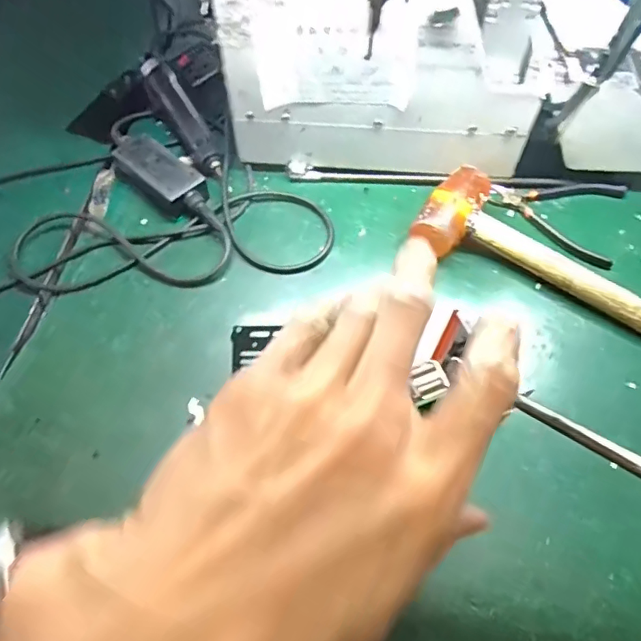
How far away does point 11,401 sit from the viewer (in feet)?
1.592

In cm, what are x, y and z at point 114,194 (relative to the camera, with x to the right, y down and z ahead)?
(-24.2, -14.8, 60.8)

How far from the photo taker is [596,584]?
386 millimetres

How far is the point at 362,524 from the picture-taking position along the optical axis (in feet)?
0.440

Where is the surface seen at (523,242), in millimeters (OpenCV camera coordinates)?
(208, -80, 533)

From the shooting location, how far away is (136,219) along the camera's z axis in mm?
591

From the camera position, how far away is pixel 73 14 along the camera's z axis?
3.658 feet

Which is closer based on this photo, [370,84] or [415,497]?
[415,497]

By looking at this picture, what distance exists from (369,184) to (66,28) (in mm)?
928

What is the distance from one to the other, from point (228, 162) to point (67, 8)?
0.804 meters

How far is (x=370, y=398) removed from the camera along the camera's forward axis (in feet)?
0.493

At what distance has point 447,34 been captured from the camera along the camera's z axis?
463 millimetres

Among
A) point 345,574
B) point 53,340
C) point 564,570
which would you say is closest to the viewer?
point 345,574

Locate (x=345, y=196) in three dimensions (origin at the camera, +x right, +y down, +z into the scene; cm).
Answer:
(2.9, -14.4, 60.0)

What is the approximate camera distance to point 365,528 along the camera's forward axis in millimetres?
134

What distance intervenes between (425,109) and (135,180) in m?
0.333

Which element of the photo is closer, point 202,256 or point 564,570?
point 564,570

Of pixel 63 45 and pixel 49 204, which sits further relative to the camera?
pixel 63 45

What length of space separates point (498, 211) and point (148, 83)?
46.0 centimetres

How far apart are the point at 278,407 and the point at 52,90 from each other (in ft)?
4.488

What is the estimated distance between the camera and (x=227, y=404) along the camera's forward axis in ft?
0.504

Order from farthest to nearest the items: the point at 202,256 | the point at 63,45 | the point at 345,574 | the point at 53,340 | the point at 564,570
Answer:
the point at 63,45 > the point at 202,256 > the point at 53,340 > the point at 564,570 > the point at 345,574

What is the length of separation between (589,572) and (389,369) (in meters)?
0.350
